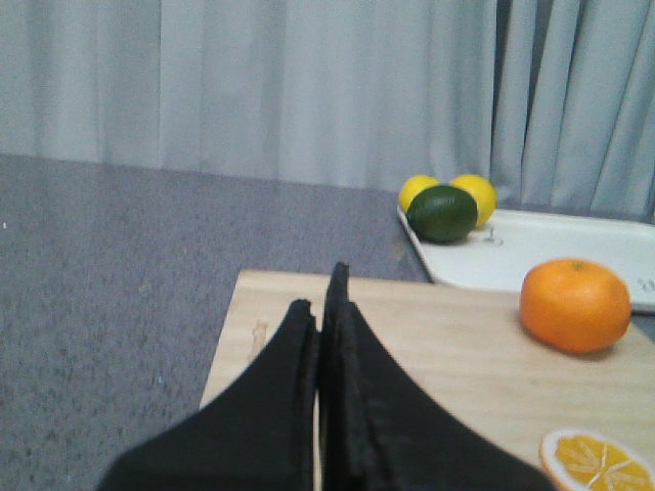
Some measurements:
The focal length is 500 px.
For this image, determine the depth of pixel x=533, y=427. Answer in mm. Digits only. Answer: 282
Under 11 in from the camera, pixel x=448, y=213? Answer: No
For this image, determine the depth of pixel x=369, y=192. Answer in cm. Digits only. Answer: 79.0
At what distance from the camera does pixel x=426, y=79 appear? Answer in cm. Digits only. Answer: 75.2
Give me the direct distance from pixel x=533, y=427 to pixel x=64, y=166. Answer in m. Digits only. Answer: 0.721
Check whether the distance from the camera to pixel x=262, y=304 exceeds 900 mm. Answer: No
